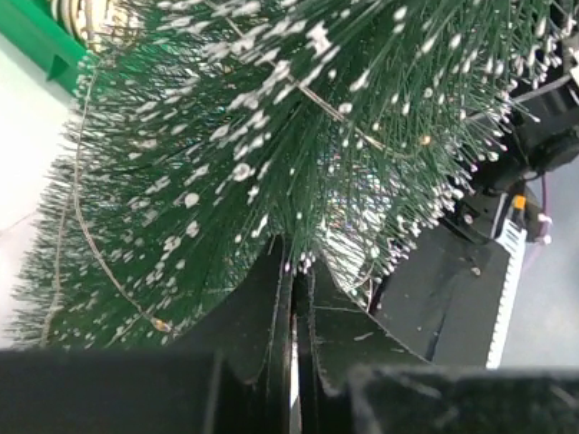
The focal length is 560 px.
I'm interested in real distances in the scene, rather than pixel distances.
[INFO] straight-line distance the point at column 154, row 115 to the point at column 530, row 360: 19 inches
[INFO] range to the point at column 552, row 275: 24 inches
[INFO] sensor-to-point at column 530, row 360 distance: 21 inches
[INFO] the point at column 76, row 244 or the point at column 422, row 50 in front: the point at column 422, row 50
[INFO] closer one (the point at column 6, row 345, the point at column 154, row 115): the point at column 154, row 115
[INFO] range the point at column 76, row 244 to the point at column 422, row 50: 5 inches
